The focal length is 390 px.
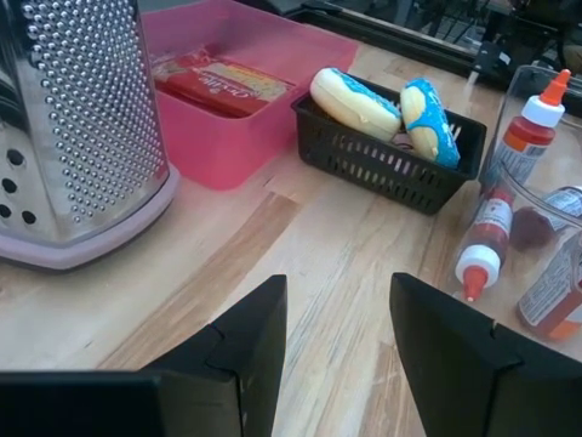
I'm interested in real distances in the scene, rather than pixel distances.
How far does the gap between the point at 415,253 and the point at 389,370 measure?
4.18 inches

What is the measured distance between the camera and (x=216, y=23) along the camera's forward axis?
486 mm

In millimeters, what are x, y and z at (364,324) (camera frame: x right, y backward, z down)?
(45, -240, 66)

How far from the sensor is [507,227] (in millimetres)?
281

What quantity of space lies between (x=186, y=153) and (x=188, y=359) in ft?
0.85

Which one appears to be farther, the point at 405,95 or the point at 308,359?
the point at 405,95

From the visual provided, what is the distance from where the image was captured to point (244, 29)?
1.599 ft

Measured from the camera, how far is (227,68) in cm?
45.4

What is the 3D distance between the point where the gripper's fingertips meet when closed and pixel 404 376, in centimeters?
13.7

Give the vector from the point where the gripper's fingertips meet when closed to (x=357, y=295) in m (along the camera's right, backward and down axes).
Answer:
(0.029, -0.148, 0.031)

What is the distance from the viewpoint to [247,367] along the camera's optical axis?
6.1cm

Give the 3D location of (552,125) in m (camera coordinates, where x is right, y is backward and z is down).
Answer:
(0.207, -0.300, -0.073)

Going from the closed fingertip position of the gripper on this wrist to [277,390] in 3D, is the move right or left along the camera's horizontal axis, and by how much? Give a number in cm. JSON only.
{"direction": "left", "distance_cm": 1.8}

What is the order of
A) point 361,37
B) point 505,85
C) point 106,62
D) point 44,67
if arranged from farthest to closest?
point 361,37 > point 505,85 > point 106,62 > point 44,67

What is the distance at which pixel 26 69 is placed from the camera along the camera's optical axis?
0.17m

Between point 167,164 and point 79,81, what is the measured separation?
9.4cm

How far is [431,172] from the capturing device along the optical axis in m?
0.29

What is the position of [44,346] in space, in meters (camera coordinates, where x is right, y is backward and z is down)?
(-0.123, -0.200, 0.064)

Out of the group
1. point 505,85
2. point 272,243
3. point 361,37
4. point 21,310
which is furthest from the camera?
point 361,37

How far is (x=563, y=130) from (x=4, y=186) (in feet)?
2.11

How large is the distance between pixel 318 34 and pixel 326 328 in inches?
13.92

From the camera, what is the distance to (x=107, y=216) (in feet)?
0.75

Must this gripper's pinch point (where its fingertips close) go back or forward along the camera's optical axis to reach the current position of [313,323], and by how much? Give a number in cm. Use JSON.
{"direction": "forward", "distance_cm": 12.6}

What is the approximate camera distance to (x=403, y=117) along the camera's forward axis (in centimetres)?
31.8

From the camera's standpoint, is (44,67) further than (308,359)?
No

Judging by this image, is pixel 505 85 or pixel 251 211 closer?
pixel 251 211

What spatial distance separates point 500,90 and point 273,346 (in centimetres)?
69.0
